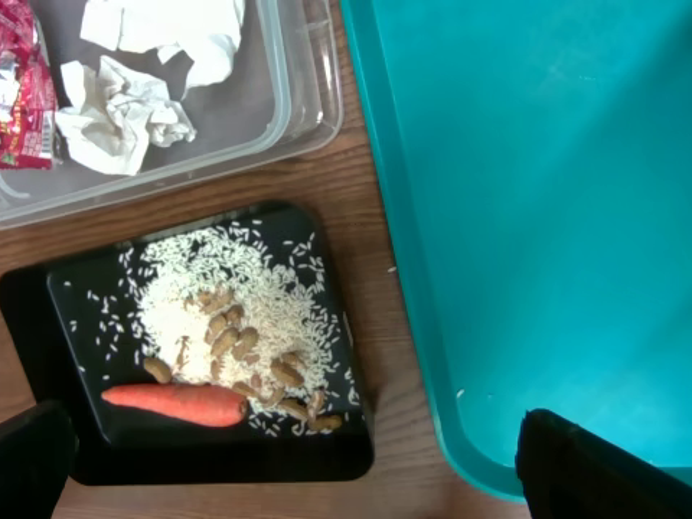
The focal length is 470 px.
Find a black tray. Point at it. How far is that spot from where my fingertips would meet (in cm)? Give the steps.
Where the fingertips would meet: at (292, 426), depth ≈ 9.5 cm
Black tray: at (143, 447), depth ≈ 40.4 cm
Ahead = object depth - fingertip depth = 40.4 - 9.5 = 30.9 cm
Right of the fingertips ≈ -13.2 cm
Down from the fingertips ≈ 12.8 cm
Straight-line distance = √(ahead² + right² + down²) = √(30.9² + (-13.2)² + 12.8²) = 36.0 cm
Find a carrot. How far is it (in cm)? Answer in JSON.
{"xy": [211, 405], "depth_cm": 34.5}
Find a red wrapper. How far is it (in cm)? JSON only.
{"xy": [18, 105], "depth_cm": 33.0}
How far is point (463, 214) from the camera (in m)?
0.276
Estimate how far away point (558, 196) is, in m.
0.257
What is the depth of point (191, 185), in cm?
33.2
